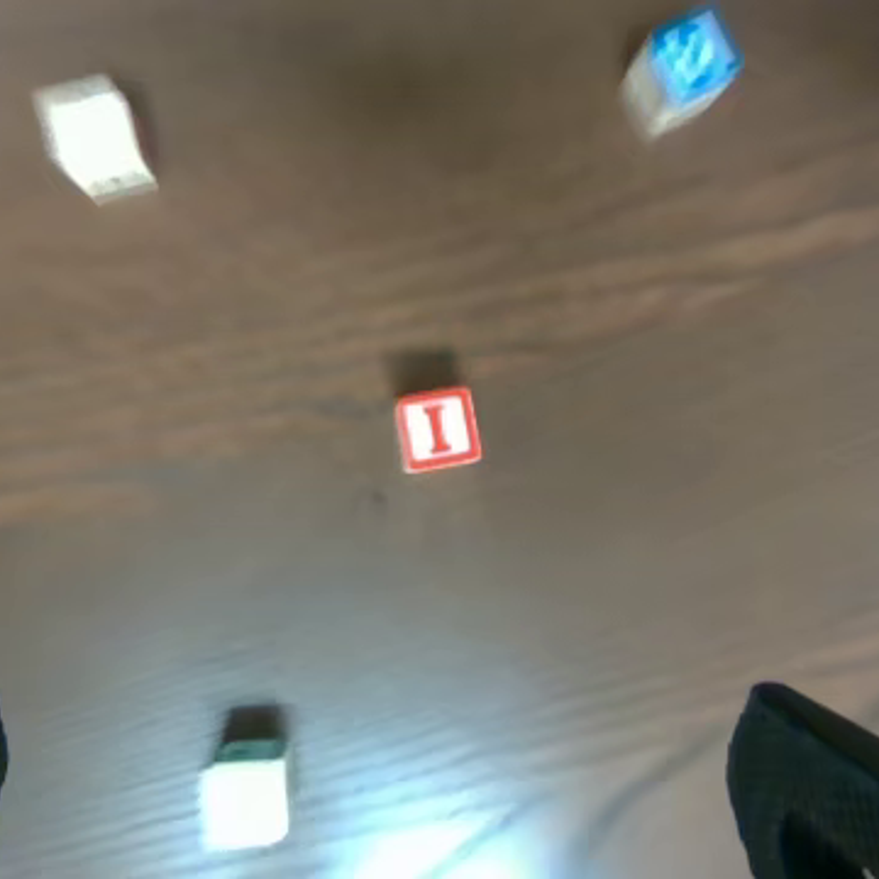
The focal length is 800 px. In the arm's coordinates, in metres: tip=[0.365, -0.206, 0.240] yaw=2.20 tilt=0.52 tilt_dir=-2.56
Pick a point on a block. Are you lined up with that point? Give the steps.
Block: at (682, 72)
Going straight down, the gripper lands at: (339, 552)
Error right in the picture ≈ 0.138 m
Error up in the picture ≈ 0.200 m
Picture right, in the arm's axes = (cos(yaw), sin(yaw)) = (cos(2.20), sin(2.20)) = (-0.589, 0.808)
Picture up, in the arm's axes = (-sin(yaw), cos(yaw)) = (-0.808, -0.589)
Move = error right · picture right + error up · picture up = 0.138 · (-0.589, 0.808) + 0.200 · (-0.808, -0.589) = (-0.243, -0.006) m
Target = tip + move = (0.365, -0.206) + (-0.243, -0.006) = (0.122, -0.212) m
Distance to move = √((-0.243)² + (-0.006)²) = 0.243 m
Lined up (within 0.02 m)? 0.243 ≥ 0.02, so no
